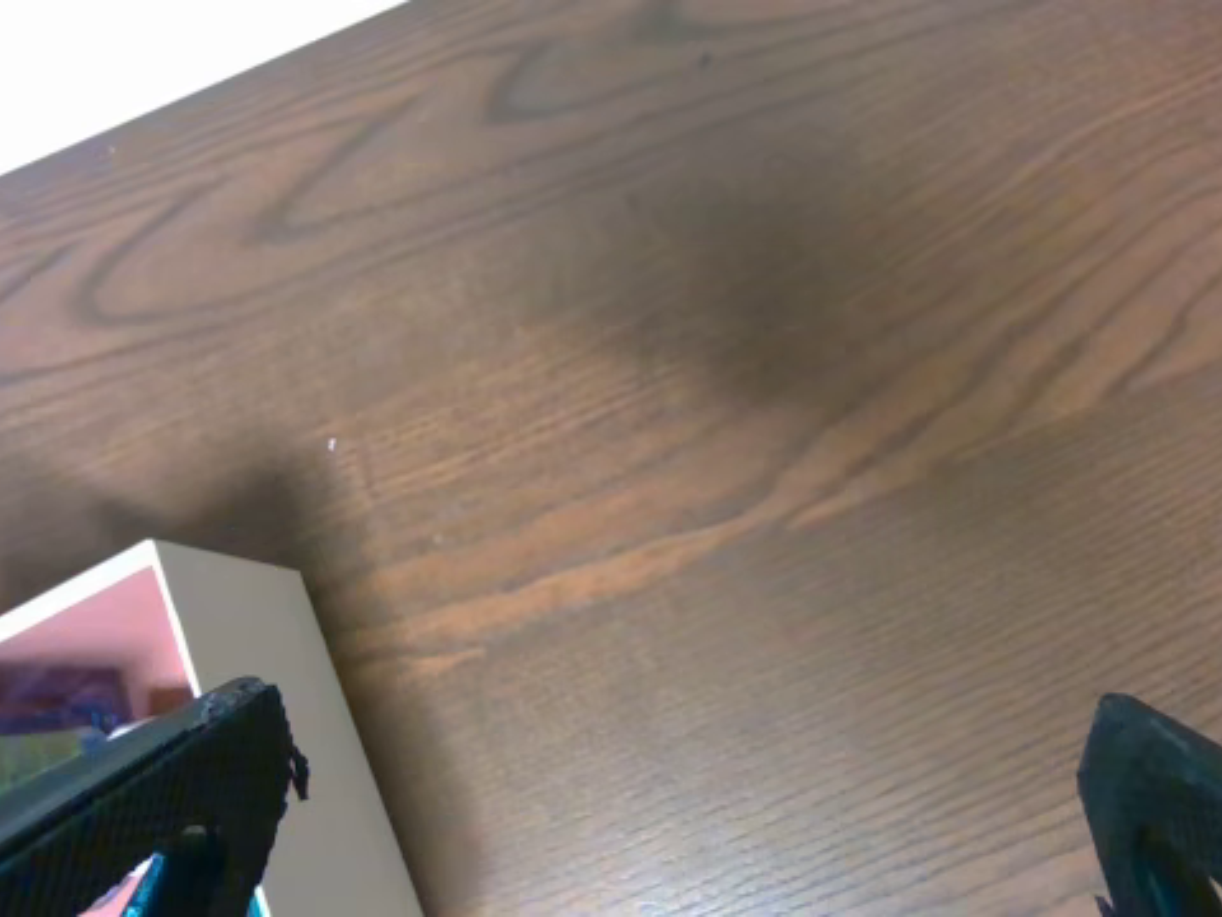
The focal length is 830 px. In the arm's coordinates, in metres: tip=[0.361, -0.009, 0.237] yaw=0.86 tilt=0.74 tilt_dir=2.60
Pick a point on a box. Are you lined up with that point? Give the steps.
Box: pixel (182, 615)
Spot straight below the gripper: (771, 724)
Offset right in the picture: about -0.194 m
Offset up in the picture: about 0.034 m
Picture right, in the arm's axes = (cos(yaw), sin(yaw)) = (cos(0.86), sin(0.86)) = (0.652, 0.758)
Picture up, in the arm's axes = (-sin(yaw), cos(yaw)) = (-0.758, 0.652)
Move = offset right * picture right + offset up * picture up = -0.194 * (0.652, 0.758) + 0.034 * (-0.758, 0.652) = (-0.152, -0.125) m
Goal = tip + move = (0.361, -0.009) + (-0.152, -0.125) = (0.209, -0.134) m
Distance to move = sqrt((-0.152)^2 + (-0.125)^2) = 0.197 m
Lined up (within 0.02 m)? 0.197 >= 0.02, so no
